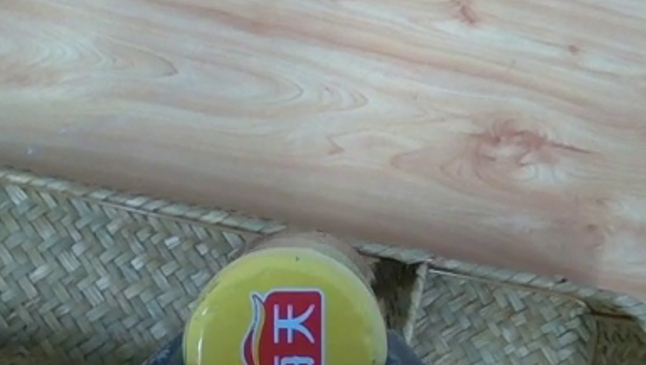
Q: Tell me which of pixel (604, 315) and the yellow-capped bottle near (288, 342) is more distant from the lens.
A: I think pixel (604, 315).
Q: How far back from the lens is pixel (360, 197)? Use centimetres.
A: Somewhere near 35.4 cm.
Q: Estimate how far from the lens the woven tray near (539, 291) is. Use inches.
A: 12.4 in.
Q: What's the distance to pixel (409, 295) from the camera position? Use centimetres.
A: Approximately 29.5 cm.
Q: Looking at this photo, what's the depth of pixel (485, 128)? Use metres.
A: Maybe 0.360 m.
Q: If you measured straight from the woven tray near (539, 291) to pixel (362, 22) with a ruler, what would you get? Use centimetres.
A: That's roughly 15.5 cm.
